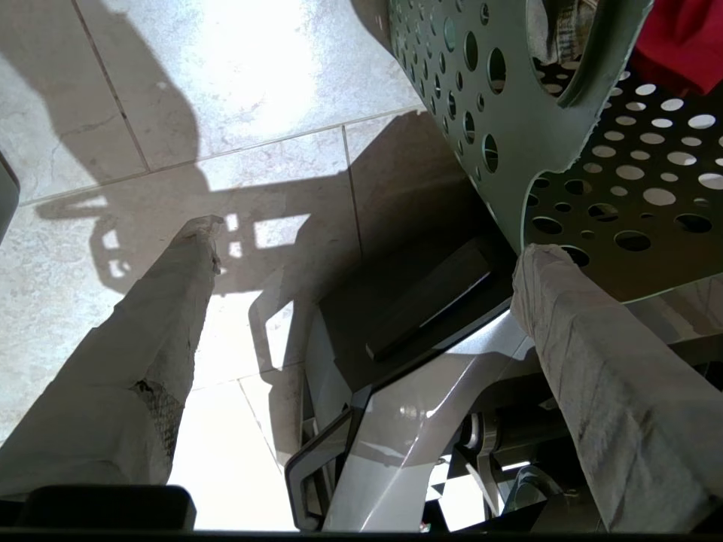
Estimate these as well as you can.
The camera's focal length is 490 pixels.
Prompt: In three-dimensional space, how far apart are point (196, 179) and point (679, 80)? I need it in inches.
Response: 18.1 inches

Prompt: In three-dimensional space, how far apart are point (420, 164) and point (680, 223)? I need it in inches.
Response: 12.7 inches

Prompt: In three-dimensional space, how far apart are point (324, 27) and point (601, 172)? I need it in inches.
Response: 11.9 inches

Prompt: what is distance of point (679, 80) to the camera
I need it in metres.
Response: 0.375 metres

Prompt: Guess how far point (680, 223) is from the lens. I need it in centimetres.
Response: 31.9 centimetres

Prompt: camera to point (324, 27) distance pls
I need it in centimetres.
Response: 49.3 centimetres

